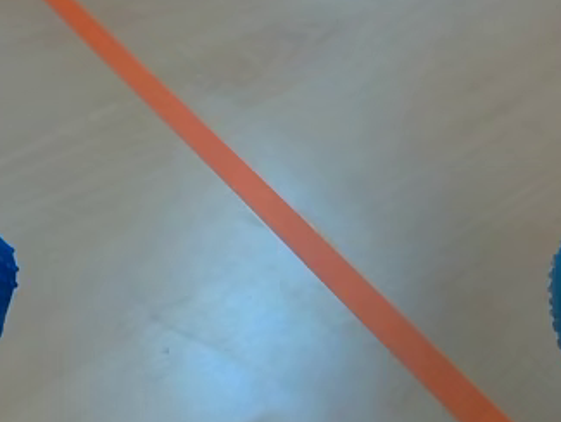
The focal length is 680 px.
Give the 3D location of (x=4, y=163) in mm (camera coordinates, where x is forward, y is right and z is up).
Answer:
(399, -167, 29)

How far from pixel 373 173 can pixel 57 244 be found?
0.608ft

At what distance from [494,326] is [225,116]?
0.20m

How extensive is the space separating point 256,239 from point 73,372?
0.392 ft

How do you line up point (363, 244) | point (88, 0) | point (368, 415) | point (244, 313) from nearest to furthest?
point (368, 415), point (244, 313), point (363, 244), point (88, 0)

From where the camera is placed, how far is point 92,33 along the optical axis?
475mm

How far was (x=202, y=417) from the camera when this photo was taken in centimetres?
31.0

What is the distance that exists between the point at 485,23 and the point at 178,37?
0.718ft

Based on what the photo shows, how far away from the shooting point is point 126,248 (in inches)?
14.40

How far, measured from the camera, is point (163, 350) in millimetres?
330

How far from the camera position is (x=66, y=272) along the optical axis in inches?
13.91

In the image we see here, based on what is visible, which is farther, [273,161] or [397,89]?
[397,89]

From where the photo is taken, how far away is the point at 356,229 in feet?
1.25

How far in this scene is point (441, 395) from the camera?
324mm

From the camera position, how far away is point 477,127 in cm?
43.3

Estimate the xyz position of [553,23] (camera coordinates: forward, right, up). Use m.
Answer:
(0.501, 0.194, 0.134)

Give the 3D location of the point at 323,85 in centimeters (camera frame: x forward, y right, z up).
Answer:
(45.0, 2.8, 8.2)

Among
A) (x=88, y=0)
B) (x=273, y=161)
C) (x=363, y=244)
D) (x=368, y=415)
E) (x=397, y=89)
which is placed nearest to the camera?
(x=368, y=415)

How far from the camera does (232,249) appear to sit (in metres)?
0.37

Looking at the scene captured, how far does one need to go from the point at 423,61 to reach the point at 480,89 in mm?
42

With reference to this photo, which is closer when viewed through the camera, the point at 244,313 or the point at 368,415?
the point at 368,415

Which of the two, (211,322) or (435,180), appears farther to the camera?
(435,180)

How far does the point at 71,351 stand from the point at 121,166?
12.2 cm
